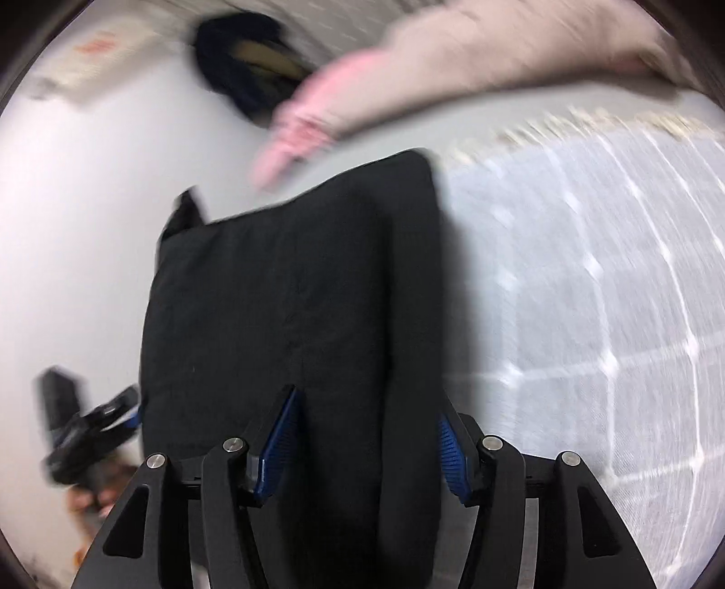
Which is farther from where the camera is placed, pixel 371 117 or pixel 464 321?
pixel 371 117

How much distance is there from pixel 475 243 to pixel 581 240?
0.303 ft

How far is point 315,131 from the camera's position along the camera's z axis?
1.805 ft

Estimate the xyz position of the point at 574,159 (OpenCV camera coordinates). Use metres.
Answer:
(0.207, -0.155, 0.182)

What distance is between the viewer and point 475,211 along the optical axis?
233 millimetres

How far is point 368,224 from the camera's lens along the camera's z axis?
6.22 inches

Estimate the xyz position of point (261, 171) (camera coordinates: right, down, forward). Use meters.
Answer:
(-0.274, -0.389, 0.637)

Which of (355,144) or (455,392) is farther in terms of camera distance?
(355,144)

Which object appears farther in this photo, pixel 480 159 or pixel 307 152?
pixel 307 152

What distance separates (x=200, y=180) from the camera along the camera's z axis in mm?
1197

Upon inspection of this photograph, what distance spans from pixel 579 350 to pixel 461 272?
4.42 inches

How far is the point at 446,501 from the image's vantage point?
14.3cm

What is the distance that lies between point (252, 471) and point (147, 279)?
1.370 metres

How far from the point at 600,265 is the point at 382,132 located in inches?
17.30

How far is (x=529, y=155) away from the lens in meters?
0.219

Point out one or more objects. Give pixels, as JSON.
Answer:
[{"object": "black garment", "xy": [289, 294]}]

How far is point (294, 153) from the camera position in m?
0.593

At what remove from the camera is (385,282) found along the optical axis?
146 mm
